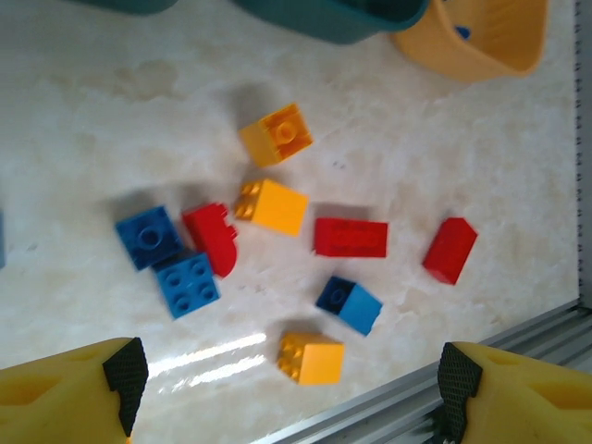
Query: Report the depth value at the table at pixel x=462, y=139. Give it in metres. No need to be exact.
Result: 0.40
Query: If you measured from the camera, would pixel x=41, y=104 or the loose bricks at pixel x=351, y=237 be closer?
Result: pixel x=41, y=104
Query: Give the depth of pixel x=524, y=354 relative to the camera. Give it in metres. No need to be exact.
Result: 0.47
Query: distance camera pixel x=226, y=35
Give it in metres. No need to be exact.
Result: 0.27
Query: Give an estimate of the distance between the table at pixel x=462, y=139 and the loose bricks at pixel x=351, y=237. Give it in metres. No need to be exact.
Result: 0.20
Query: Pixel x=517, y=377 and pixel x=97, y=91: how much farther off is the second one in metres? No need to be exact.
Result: 0.16
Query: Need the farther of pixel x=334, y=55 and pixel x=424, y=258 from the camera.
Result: pixel x=424, y=258
